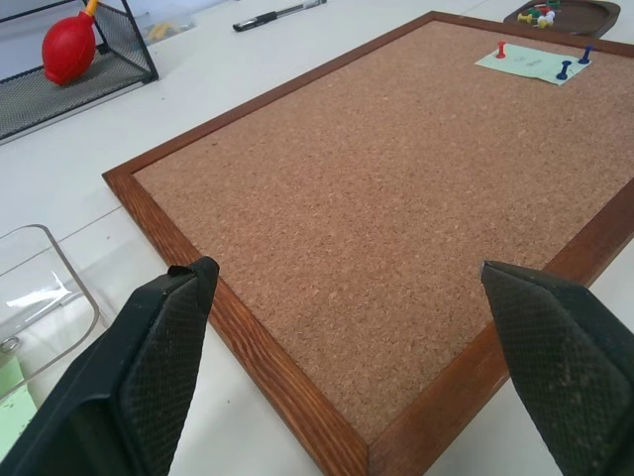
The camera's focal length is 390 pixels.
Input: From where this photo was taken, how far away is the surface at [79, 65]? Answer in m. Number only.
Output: 0.461
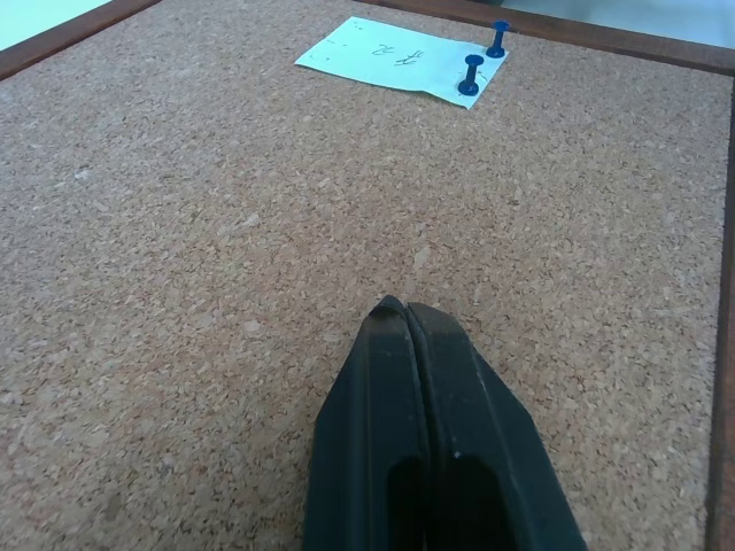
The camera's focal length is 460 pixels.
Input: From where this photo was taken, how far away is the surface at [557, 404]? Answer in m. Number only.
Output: 0.094
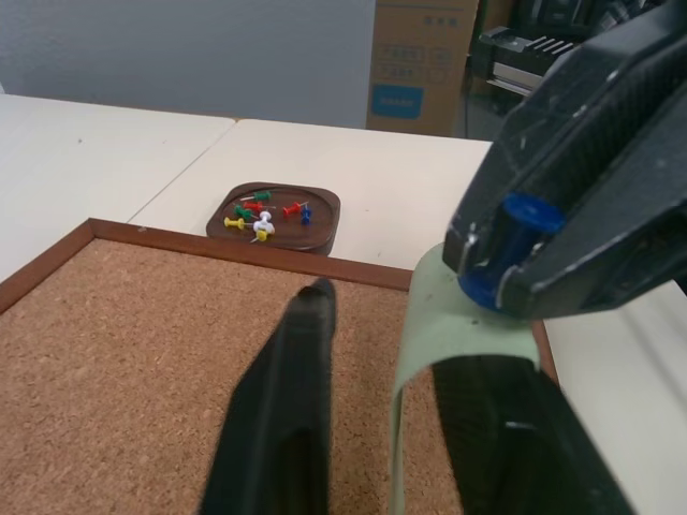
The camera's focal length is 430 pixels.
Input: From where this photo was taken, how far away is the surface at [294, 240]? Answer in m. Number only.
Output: 0.284
